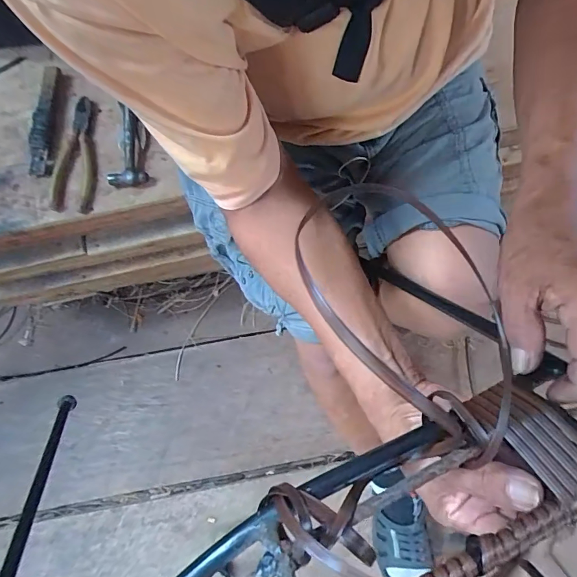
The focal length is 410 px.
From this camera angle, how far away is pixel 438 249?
1.324ft

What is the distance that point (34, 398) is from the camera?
817 mm

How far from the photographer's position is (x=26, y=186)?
573 millimetres

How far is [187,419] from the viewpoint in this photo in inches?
31.05

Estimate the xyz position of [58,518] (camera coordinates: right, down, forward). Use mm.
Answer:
(-434, 435, 769)

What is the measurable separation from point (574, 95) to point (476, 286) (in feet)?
0.533

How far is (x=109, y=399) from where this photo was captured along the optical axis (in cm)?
82.0

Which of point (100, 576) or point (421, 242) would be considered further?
point (100, 576)

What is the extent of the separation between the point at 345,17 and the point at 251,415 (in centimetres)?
67.7

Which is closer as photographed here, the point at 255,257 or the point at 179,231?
the point at 255,257

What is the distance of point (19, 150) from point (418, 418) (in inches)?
24.74

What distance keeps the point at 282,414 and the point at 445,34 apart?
673mm

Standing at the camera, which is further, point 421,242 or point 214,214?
point 214,214

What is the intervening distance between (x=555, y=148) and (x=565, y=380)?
0.508ft

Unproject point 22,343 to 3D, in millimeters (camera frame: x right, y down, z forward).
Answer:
(-569, 117, 870)

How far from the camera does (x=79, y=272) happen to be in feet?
2.247

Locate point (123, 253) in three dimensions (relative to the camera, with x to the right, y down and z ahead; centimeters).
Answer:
(-26.7, -5.6, 65.9)

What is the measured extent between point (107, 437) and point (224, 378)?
0.258 m

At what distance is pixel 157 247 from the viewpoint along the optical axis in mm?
664

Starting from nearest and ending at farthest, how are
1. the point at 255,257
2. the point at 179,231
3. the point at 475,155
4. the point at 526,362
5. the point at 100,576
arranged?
1. the point at 526,362
2. the point at 255,257
3. the point at 475,155
4. the point at 179,231
5. the point at 100,576

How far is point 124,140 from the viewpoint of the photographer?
1.868ft

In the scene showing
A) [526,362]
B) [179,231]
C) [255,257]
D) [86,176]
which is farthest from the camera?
[179,231]

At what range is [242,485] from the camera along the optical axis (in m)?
0.776
